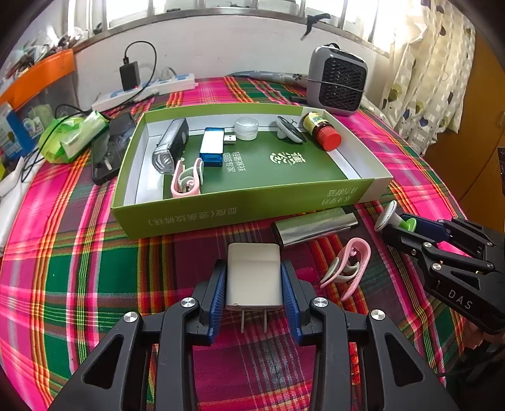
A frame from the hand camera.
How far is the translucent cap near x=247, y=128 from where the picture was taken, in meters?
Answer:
approx. 0.200 meters
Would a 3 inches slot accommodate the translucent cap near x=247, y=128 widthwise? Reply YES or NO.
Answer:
YES
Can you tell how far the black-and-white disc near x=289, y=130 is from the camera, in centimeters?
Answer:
approx. 20.0 centimeters
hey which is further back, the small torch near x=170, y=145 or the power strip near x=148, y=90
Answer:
the power strip
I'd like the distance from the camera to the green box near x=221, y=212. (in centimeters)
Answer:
approx. 12.6 centimeters
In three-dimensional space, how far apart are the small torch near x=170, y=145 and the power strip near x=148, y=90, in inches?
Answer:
approx. 12.2 inches
